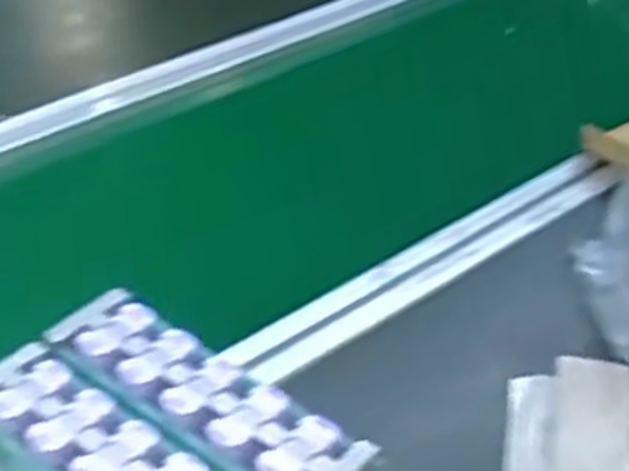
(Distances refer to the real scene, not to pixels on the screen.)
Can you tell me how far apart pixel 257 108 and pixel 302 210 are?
0.137 meters

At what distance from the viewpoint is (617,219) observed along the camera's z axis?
2.058 feet

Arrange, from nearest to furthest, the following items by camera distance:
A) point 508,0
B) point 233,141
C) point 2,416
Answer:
point 2,416 < point 508,0 < point 233,141

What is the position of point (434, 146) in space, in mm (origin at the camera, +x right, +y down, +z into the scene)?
(135, -101, 1210)

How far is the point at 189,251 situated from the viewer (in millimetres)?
1259

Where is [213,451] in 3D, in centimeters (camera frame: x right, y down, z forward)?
(-4.9, 10.5, 52.3)

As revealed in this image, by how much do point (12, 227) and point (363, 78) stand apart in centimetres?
42.2

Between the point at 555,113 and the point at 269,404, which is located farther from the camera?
the point at 555,113

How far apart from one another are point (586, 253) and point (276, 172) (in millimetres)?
610

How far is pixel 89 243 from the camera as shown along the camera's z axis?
1.218m

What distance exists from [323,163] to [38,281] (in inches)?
13.82

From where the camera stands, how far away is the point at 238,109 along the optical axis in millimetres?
1214

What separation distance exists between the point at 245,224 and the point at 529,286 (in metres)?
0.617

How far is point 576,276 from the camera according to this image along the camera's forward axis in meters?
0.674

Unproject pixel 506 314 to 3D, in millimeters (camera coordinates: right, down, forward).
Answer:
(125, 51, 697)

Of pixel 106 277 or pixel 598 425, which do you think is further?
pixel 106 277

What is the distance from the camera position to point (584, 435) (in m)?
0.576

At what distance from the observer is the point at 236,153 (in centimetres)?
123.4

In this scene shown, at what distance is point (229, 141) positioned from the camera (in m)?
1.227

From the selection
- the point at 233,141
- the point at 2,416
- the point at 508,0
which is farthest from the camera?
the point at 233,141

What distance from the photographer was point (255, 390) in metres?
0.556

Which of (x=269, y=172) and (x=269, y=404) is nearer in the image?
(x=269, y=404)

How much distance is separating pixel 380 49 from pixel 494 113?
0.474ft
